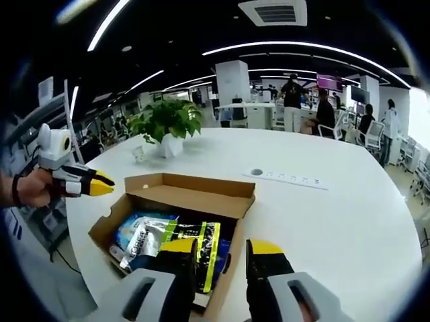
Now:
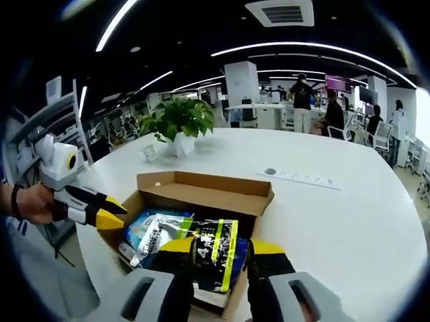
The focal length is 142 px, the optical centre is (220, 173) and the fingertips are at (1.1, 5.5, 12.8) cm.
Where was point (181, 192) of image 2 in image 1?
[167, 195]
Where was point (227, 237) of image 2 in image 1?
[209, 239]
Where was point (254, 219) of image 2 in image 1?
[235, 221]
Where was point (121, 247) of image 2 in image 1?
[112, 249]
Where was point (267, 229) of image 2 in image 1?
[251, 230]
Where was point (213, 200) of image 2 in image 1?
[198, 202]
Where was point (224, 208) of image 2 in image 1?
[207, 211]
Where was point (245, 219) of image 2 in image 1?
[227, 222]
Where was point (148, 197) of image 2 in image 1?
[136, 200]
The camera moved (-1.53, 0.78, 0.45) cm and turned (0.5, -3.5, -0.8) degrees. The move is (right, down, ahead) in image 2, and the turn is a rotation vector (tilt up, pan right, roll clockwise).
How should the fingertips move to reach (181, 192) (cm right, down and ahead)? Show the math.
In image 1: (167, 195)
Lens distortion: small
With the camera's turn undone = (167, 195) rotated by (-0.5, 3.5, 0.8) degrees = (176, 195)
Shift in x = 176 − 181 = -5 px, too small to triangulate
Depth by eye ≈ 32.2 cm
Right of the camera ≈ -9.3 cm
Down from the camera ≈ 4.6 cm
From the fingertips = (right, down, depth) − fingertips = (-9.3, 4.6, 32.2) − (1.1, 5.5, 12.8) = (-10.4, -0.9, 19.4) cm
Would closing now pinch that exact spot? no
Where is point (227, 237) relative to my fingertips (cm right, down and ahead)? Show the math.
In image 1: (209, 239)
Lens distortion: too large to triangulate
Depth by eye ≈ 19.3 cm
Right of the camera ≈ 1.0 cm
Down from the camera ≈ 9.4 cm
From the fingertips = (right, down, depth) − fingertips = (1.0, 9.4, 19.3) − (1.1, 5.5, 12.8) = (-0.1, 3.9, 6.5) cm
Would closing now pinch that exact spot? no
